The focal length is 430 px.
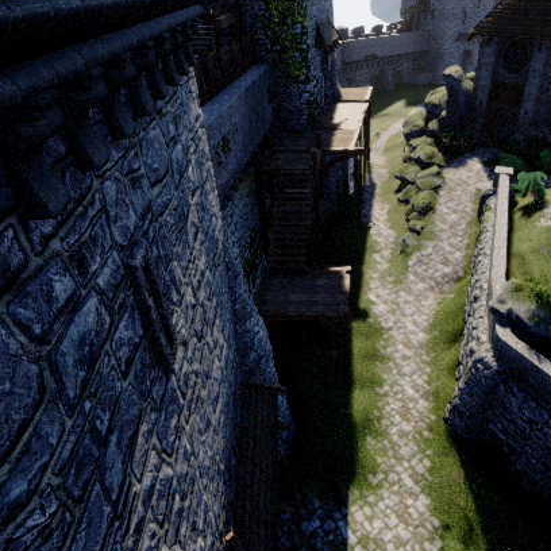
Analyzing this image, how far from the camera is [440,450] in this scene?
589 inches

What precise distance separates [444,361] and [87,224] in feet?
55.5

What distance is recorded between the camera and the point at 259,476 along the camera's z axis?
1064 cm

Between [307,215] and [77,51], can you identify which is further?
[307,215]

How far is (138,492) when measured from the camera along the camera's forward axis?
16.2 ft

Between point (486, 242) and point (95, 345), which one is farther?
point (486, 242)

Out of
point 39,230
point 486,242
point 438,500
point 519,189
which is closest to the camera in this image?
point 39,230

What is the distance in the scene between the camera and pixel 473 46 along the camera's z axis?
64.8 meters

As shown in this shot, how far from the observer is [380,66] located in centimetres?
6246

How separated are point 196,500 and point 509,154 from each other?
2923 cm

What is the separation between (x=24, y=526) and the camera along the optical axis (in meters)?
3.13

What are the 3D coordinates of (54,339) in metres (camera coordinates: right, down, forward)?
(-1.72, 0.52, 3.64)

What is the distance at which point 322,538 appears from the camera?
13.4 meters

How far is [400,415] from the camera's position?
1668 centimetres

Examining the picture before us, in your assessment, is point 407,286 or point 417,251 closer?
point 407,286

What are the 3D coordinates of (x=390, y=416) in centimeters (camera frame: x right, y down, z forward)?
(466, 565, 1668)

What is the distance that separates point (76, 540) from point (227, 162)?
15.7 meters

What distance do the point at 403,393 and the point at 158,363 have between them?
45.7 feet

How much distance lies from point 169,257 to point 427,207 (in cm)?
2381

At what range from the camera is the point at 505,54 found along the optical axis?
28871mm

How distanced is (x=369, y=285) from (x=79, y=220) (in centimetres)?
2053

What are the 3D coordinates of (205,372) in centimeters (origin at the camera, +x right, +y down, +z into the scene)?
(-131, 190, 862)

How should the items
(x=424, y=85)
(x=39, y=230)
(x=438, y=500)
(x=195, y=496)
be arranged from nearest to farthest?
1. (x=39, y=230)
2. (x=195, y=496)
3. (x=438, y=500)
4. (x=424, y=85)
